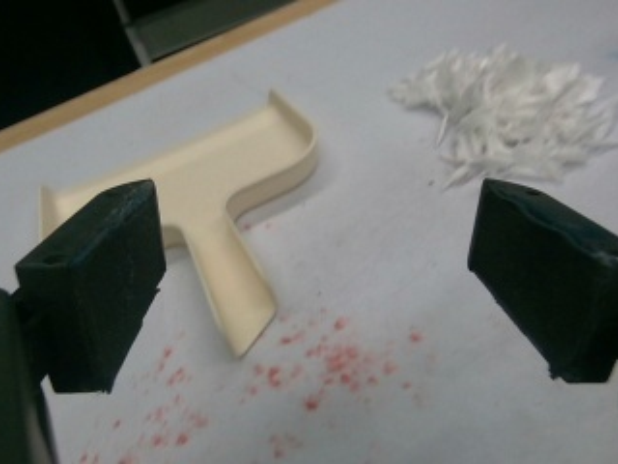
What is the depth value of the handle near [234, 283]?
21.2cm.
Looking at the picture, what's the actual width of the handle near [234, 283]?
2.9cm.
